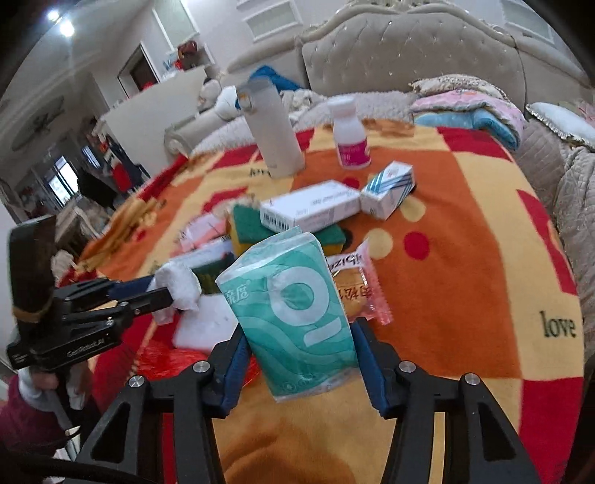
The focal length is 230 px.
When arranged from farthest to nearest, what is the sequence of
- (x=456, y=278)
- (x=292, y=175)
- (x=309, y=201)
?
(x=292, y=175) > (x=309, y=201) > (x=456, y=278)

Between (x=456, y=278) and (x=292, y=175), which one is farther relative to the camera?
(x=292, y=175)

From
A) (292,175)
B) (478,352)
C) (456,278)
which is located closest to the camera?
(478,352)

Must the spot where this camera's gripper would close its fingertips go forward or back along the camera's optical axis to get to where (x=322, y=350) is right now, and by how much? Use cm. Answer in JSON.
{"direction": "back", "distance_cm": 3.1}

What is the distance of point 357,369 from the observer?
0.10 metres

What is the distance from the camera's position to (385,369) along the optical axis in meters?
0.07

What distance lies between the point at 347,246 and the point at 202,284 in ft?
0.51

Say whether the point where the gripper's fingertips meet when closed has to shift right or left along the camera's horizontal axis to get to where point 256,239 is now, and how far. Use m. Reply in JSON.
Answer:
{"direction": "left", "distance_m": 0.035}

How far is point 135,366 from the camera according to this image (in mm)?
210

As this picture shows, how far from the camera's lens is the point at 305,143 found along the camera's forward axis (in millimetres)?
432

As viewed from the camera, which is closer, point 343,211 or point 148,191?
point 343,211

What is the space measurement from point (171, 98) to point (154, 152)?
1.667 ft

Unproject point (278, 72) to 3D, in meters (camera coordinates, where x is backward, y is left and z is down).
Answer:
(-1.256, 0.153, -1.418)

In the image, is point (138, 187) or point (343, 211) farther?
point (138, 187)

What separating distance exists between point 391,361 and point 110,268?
0.57 meters

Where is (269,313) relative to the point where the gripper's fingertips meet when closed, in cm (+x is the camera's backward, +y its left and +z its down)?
(3.2, 1.4, -1.6)

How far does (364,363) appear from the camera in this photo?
0.09 metres

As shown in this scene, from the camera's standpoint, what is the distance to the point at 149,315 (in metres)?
0.26

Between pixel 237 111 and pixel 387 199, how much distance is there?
1.77m

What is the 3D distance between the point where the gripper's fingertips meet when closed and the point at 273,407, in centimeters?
7.8

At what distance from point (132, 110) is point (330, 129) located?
1.67 m

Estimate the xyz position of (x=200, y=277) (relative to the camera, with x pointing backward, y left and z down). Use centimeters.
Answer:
(-22.7, 10.5, 1.3)

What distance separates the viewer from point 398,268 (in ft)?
0.63

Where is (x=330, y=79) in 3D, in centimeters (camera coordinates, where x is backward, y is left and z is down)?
(-113.1, -20.5, -120.5)

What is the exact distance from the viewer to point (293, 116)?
3.419 ft

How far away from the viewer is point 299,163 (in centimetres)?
35.2

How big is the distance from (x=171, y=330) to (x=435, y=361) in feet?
0.87
